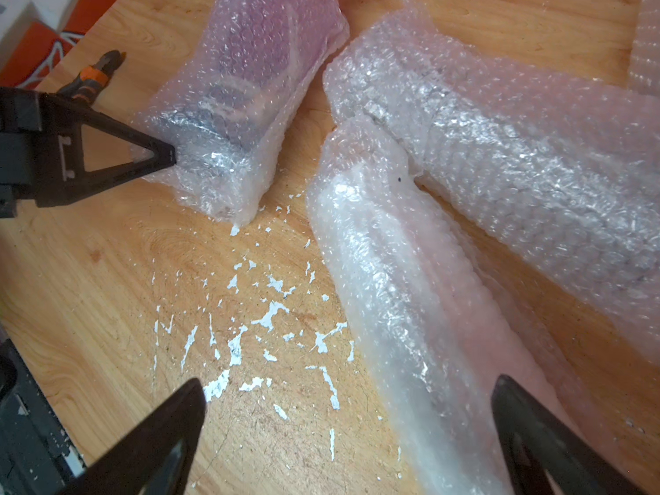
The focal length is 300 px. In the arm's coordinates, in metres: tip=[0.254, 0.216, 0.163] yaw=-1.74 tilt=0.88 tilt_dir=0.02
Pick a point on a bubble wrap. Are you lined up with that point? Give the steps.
Bubble wrap: at (624, 189)
Going straight down, the gripper lands at: (382, 378)
Offset right in the picture: about 0.125 m
Offset up in the picture: about 0.082 m
Picture right, in the arm's axes = (cos(yaw), sin(yaw)) = (cos(-1.74), sin(-1.74)) = (-0.168, -0.986)
Picture up, in the arm's axes = (-sin(yaw), cos(yaw)) = (0.986, -0.168)
Move = offset right * picture right + offset up * picture up = 0.125 * (-0.168, -0.986) + 0.082 * (0.986, -0.168) = (0.060, -0.137) m
New position = tip + move = (0.254, 0.216) + (0.060, -0.137) = (0.314, 0.079) m
Distance to move = sqrt(0.060^2 + (-0.137)^2) = 0.150 m
Lined up (within 0.02 m)? 0.150 >= 0.02, so no
